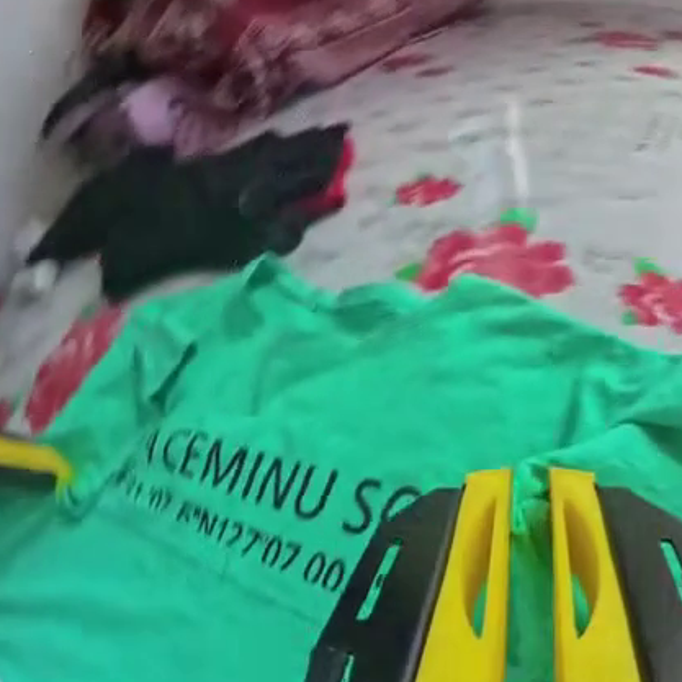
Prompt: Estimate depth: the surface at (424, 383). In centimeters, please.
Response: 31.6cm

Prompt: distance from the surface at (107, 515) to the surface at (239, 538), in centimeters?
Response: 14.6cm

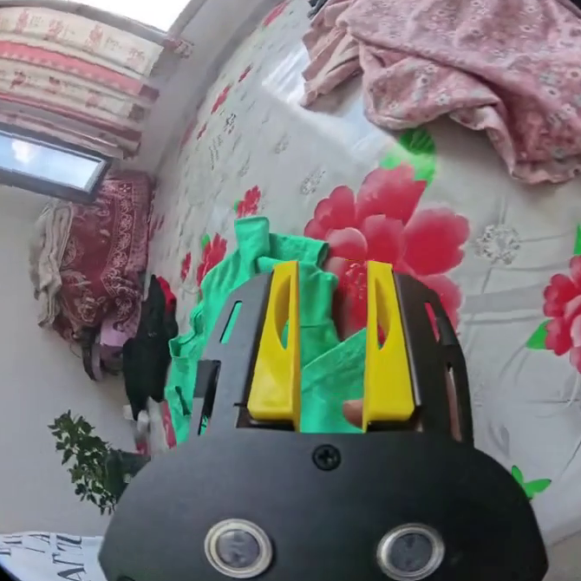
Prompt: Estimate depth: the surface at (144, 258). In centimeters, please.
Response: 112.8cm

Prompt: distance from the surface at (331, 334) to the surface at (110, 290), in centimeters?
Response: 113.4cm

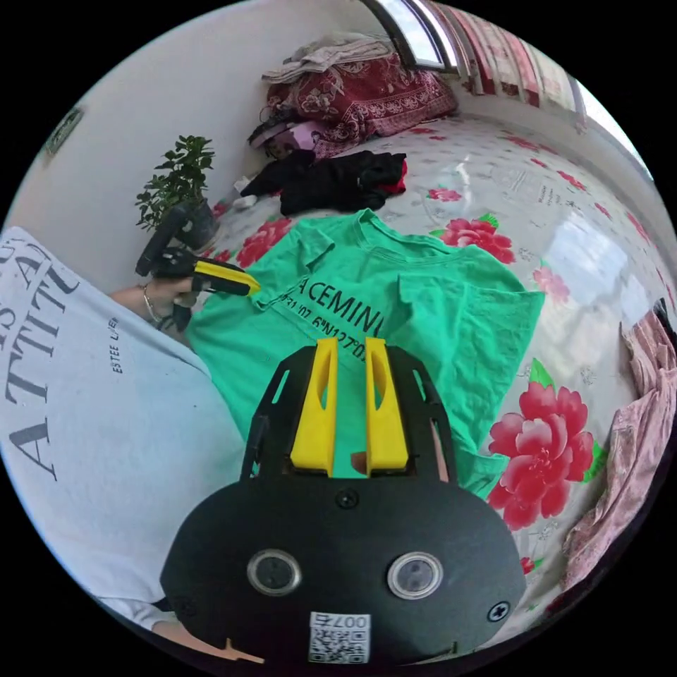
Prompt: Estimate depth: the surface at (477, 388). In centimeters, please.
Response: 18.4cm

Prompt: distance from the surface at (477, 388) to the surface at (282, 208), in centimeters?
Response: 55.1cm

